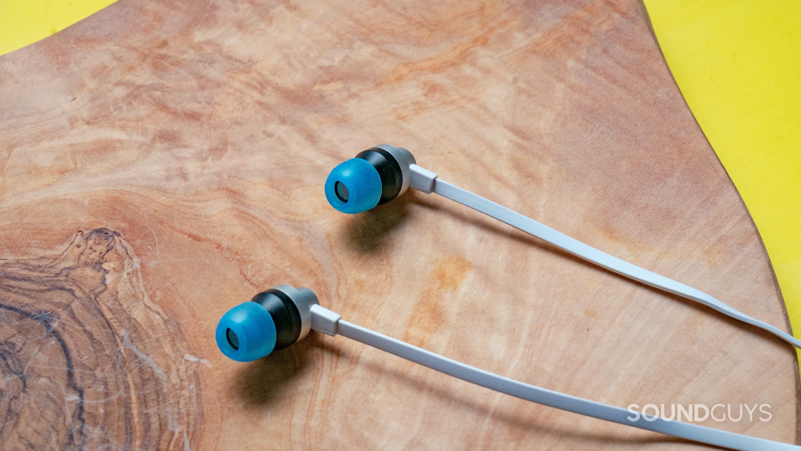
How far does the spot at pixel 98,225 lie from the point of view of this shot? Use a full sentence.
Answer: Seen from the camera, the spot at pixel 98,225 lies at a depth of 18.4 cm.
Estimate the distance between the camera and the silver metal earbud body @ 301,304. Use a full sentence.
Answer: From the viewpoint of this photo, the silver metal earbud body @ 301,304 is 16.5 cm away.
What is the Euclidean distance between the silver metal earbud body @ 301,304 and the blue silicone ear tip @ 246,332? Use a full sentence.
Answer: The blue silicone ear tip @ 246,332 lies at a distance from the silver metal earbud body @ 301,304 of about 1.6 cm.
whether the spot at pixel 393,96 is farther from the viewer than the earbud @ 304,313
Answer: Yes.
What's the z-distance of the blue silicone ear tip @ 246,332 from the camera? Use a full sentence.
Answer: The blue silicone ear tip @ 246,332 has a depth from the camera of 15.3 cm.
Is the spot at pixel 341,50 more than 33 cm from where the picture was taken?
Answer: No.
